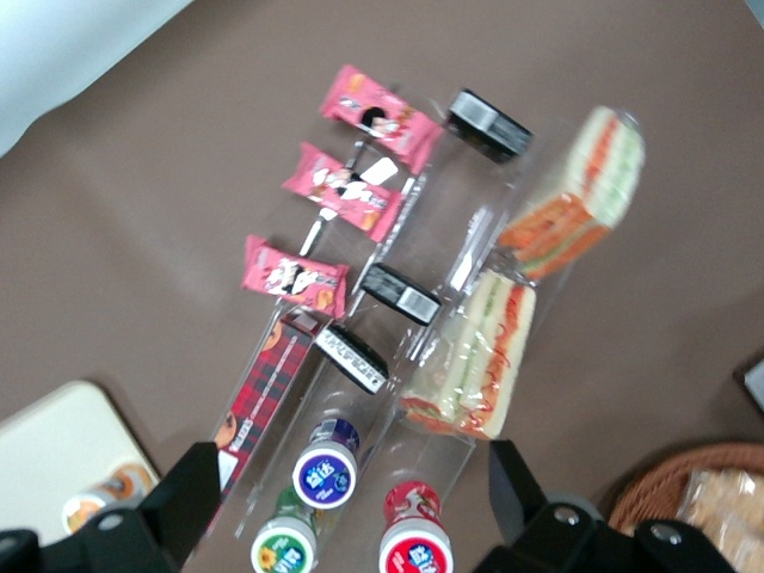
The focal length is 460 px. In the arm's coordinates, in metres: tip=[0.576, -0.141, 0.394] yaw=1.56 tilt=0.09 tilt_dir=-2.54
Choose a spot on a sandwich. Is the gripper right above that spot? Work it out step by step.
Sandwich: at (473, 361)
Going straight down, the gripper lands at: (397, 315)
Offset right in the picture ≈ 0.061 m
Offset up in the picture ≈ -0.011 m
Picture right, in the arm's axes = (cos(yaw), sin(yaw)) = (cos(1.56), sin(1.56)) = (0.011, 1.000)
Picture up, in the arm's axes = (-sin(yaw), cos(yaw)) = (-1.000, 0.011)
Move = offset right · picture right + offset up · picture up = 0.061 · (0.011, 1.000) + (-0.011) · (-1.000, 0.011) = (0.012, 0.061) m
Target = tip + move = (0.576, -0.141) + (0.012, 0.061) = (0.588, -0.080) m
Distance to move = √(0.012² + 0.061²) = 0.062 m
Lined up (within 0.02 m)? 0.062 ≥ 0.02, so no
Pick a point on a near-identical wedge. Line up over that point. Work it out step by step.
Near-identical wedge: at (581, 192)
Going straight down, the gripper lands at: (397, 315)
Offset right in the picture ≈ 0.140 m
Offset up in the picture ≈ 0.109 m
Picture right, in the arm's axes = (cos(yaw), sin(yaw)) = (cos(1.56), sin(1.56)) = (0.011, 1.000)
Picture up, in the arm's axes = (-sin(yaw), cos(yaw)) = (-1.000, 0.011)
Move = offset right · picture right + offset up · picture up = 0.140 · (0.011, 1.000) + 0.109 · (-1.000, 0.011) = (-0.107, 0.141) m
Target = tip + move = (0.576, -0.141) + (-0.107, 0.141) = (0.469, 0.000) m
Distance to move = √((-0.107)² + 0.141²) = 0.177 m
Lined up before moving (within 0.02 m)? 0.177 ≥ 0.02, so no
